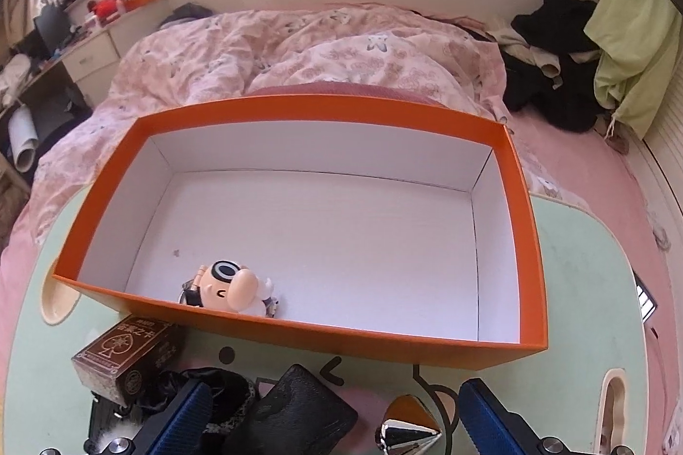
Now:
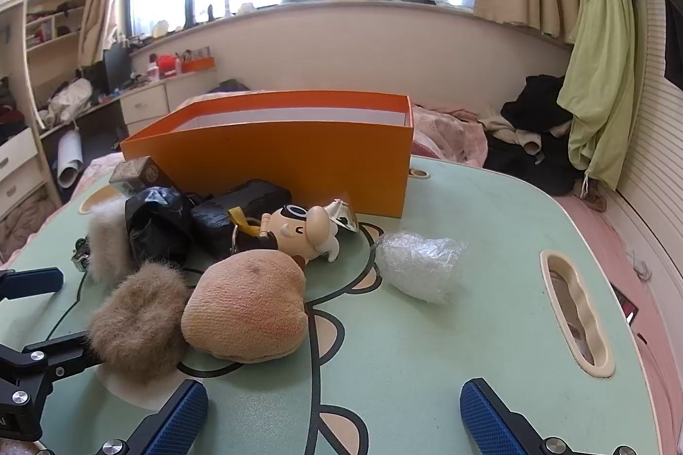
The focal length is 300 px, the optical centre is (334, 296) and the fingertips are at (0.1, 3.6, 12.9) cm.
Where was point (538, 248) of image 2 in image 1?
[603, 370]
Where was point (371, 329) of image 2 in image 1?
out of view
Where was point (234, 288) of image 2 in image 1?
out of view
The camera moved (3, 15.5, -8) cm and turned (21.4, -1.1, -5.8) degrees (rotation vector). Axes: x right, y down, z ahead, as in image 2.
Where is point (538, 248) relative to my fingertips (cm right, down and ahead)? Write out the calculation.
Match in image 1: (603, 370)
Lens distortion: too large to triangulate
Depth ≈ 18.8 cm
Right of the camera ≈ 15.6 cm
Down from the camera ≈ -3.6 cm
Offset = (right, down, depth) − fingertips = (15.6, -3.6, 18.8) − (0.1, 3.6, 12.9) = (15.5, -7.2, 5.9) cm
Is that point where the fingertips would close? no
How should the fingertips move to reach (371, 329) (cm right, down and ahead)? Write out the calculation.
Match in image 1: out of view, so can't triangulate
Depth ≈ 14.0 cm
Right of the camera = (x − centre x) × depth ÷ focal length = (371 − 334) × 14.0 ÷ 300 = 1.7 cm
Down from the camera = (y − centre y) × depth ÷ focal length = (329 − 296) × 14.0 ÷ 300 = 1.5 cm
Offset = (right, down, depth) − fingertips = (1.7, 1.5, 14.0) − (0.1, 3.6, 12.9) = (1.6, -2.1, 1.1) cm
Is that point where the fingertips would close? no
